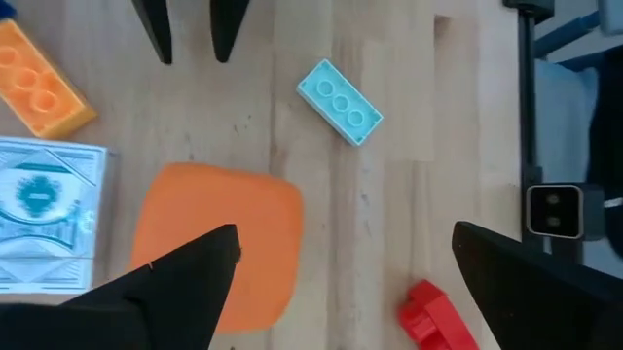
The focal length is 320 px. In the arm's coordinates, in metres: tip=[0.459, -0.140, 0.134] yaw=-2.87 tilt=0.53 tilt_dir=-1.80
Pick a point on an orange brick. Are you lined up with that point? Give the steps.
Orange brick: pixel (46, 102)
Where the gripper would land: (304, 226)
Error right in the picture ~ -0.146 m
Error up in the picture ~ 0.072 m
Picture right, in the arm's axes = (cos(yaw), sin(yaw)) = (cos(-2.87), sin(-2.87)) = (-0.963, -0.268)
Picture up, in the arm's axes = (-sin(yaw), cos(yaw)) = (0.268, -0.963)
Move = error right * picture right + error up * picture up = -0.146 * (-0.963, -0.268) + 0.072 * (0.268, -0.963) = (0.160, -0.030) m
Goal = tip + move = (0.459, -0.140) + (0.160, -0.030) = (0.619, -0.170) m
Length of the move = sqrt(0.160**2 + (-0.030)**2) = 0.163 m
Lined up (within 0.02 m)? 0.163 >= 0.02, so no
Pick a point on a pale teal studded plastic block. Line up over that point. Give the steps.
Pale teal studded plastic block: pixel (325, 88)
Where the gripper would land: (304, 226)
Error right in the picture ~ 0.030 m
Error up in the picture ~ 0.101 m
Picture right, in the arm's axes = (cos(yaw), sin(yaw)) = (cos(-2.87), sin(-2.87)) = (-0.963, -0.268)
Picture up, in the arm's axes = (-sin(yaw), cos(yaw)) = (0.268, -0.963)
Move = error right * picture right + error up * picture up = 0.030 * (-0.963, -0.268) + 0.101 * (0.268, -0.963) = (-0.002, -0.105) m
Goal = tip + move = (0.459, -0.140) + (-0.002, -0.105) = (0.457, -0.245) m
Length of the move = sqrt((-0.002)**2 + (-0.105)**2) = 0.105 m
Lined up before moving (within 0.02 m)? 0.105 >= 0.02, so no
